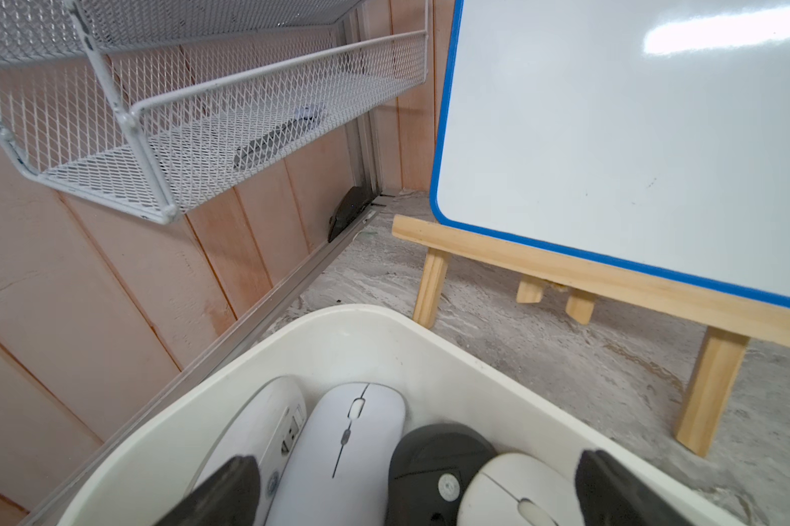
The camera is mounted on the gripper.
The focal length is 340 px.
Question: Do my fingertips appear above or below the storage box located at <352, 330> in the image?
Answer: below

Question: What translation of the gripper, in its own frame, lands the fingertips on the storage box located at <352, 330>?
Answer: left 0.037 metres, then down 0.026 metres, then forward 0.096 metres

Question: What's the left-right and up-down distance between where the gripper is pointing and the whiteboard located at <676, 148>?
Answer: right 0.122 metres, then up 0.065 metres

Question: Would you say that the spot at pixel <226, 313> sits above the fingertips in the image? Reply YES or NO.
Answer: YES

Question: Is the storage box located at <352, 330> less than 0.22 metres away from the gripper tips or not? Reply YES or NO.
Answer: YES

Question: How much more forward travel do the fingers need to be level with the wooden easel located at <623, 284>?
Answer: 0.083 metres

